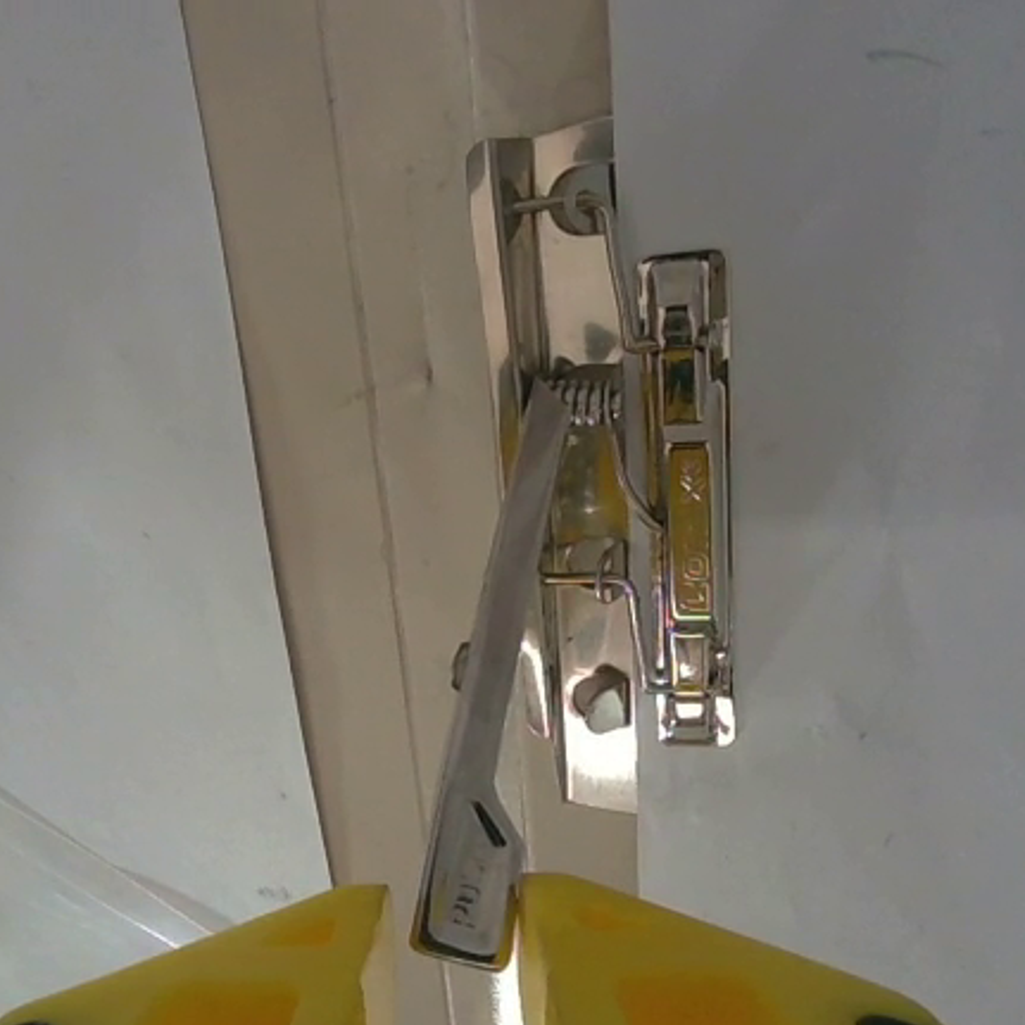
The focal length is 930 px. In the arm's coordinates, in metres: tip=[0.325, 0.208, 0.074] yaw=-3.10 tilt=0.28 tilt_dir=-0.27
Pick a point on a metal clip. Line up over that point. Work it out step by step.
Metal clip: pixel (662, 574)
Spot straight below the gripper: (456, 923)
Offset right in the picture ≈ 0.016 m
Offset up in the picture ≈ 0.018 m
Picture right, in the arm's axes = (cos(yaw), sin(yaw)) = (cos(-3.10), sin(-3.10)) = (-0.999, -0.042)
Picture up, in the arm's axes = (-sin(yaw), cos(yaw)) = (0.042, -0.999)
Move = offset right * picture right + offset up * picture up = 0.016 * (-0.999, -0.042) + 0.018 * (0.042, -0.999) = (-0.015, -0.019) m
Target = tip + move = (0.325, 0.208) + (-0.015, -0.019) = (0.310, 0.189) m
Length of the move = sqrt((-0.015)^2 + (-0.019)^2) = 0.024 m
Lined up before moving (within 0.02 m)? 0.024 >= 0.02, so no
